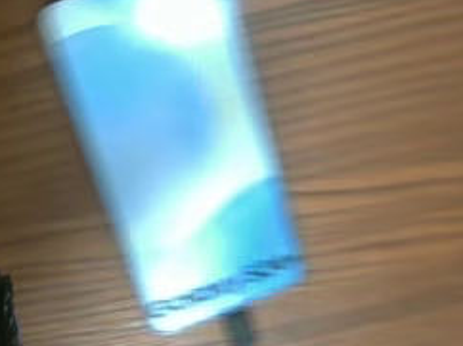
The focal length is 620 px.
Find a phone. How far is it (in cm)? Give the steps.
Location: (146, 35)
Endpoints: (92, 173), (265, 113)
Span in pixels = √((265 − 92)² + (173 − 113)²) = 183 px
Real span ≈ 7.8 cm
Depth = focal length × real span / span in pixels = 620 × 7.8 / 183 = 26.4 cm
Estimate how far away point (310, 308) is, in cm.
31.3
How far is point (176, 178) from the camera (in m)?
0.271
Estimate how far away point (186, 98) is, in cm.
26.6
